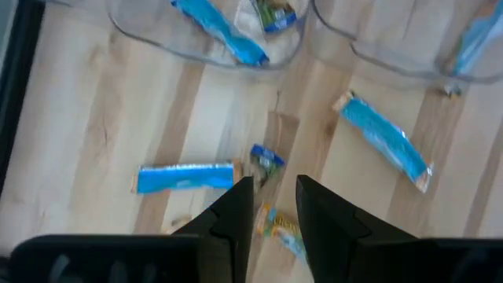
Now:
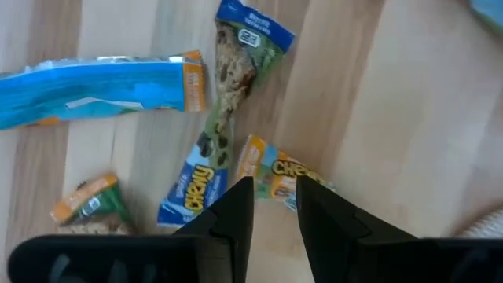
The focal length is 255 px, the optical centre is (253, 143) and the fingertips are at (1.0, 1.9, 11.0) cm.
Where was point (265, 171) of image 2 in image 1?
[269, 223]
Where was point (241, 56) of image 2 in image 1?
[260, 171]
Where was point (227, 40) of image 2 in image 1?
[254, 162]
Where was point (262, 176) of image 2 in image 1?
[267, 225]
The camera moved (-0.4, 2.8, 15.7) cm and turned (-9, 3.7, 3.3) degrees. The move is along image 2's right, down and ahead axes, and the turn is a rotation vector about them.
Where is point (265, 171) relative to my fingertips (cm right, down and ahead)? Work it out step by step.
In image 1: (269, 223)
Lens distortion: small, but there's too little parallax to triangulate reliably
Estimated depth ≈ 15.6 cm
Right of the camera = (x − centre x) × depth ÷ focal length = (265 − 253) × 15.6 ÷ 255 = 0.7 cm
Down from the camera = (y − centre y) × depth ÷ focal length = (171 − 143) × 15.6 ÷ 255 = 1.7 cm
From the fingertips = (right, down, depth) − fingertips = (0.7, 1.7, 15.6) − (1.0, 1.9, 11.0) = (-0.3, -0.2, 4.6) cm
Is that point where the fingertips would close? no
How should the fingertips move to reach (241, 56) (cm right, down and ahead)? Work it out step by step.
In image 1: (260, 171)
Lens distortion: small
Corrected for the turn = (260, 171) rotated by (9, -3.7, -3.3) degrees = (244, 131)
Disparity in y = 131 − 56 = 75 px
Pixels from centre = 131 − 143 = -12 px
Depth = (focal length × move down − pixels from centre × move ahead) ÷ disparity = (255 × 2.8 − (-12) × 15.7) ÷ 75 = (714 − (-188.4)) ÷ 75 = 902.4 ÷ 75 = 12.0 cm
Right of the camera = (x − centre x) × depth ÷ focal length = (241 − 253) × 12.0 ÷ 255 = -0.6 cm
Down from the camera = (y − centre y) × depth ÷ focal length = (56 − 143) × 12.0 ÷ 255 = -4.1 cm
From the fingertips = (right, down, depth) − fingertips = (-0.6, -4.1, 12.0) − (1.0, 1.9, 11.0) = (-1.6, -6.0, 1.0) cm
Is that point where the fingertips would close? no
